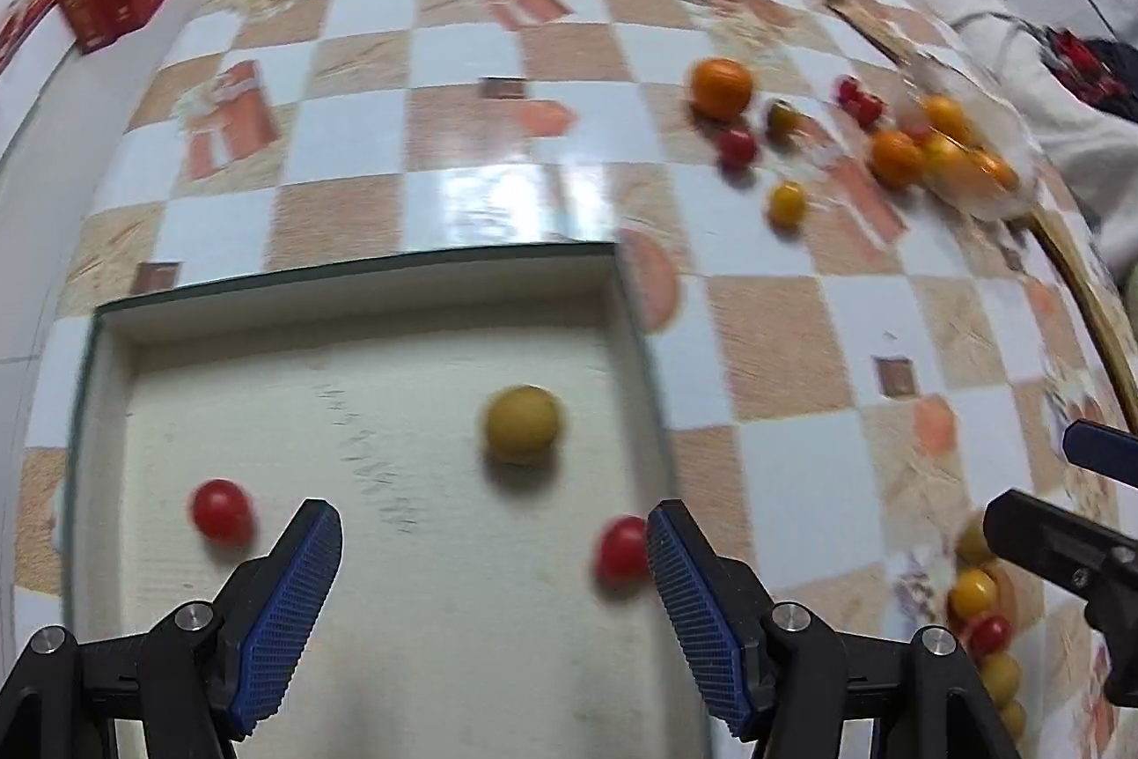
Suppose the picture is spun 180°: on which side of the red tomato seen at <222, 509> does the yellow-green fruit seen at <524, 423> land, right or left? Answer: left
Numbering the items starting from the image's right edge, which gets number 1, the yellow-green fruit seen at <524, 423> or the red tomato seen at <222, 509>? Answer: the yellow-green fruit
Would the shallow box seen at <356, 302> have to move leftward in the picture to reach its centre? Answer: no
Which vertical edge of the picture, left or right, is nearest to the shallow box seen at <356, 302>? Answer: left
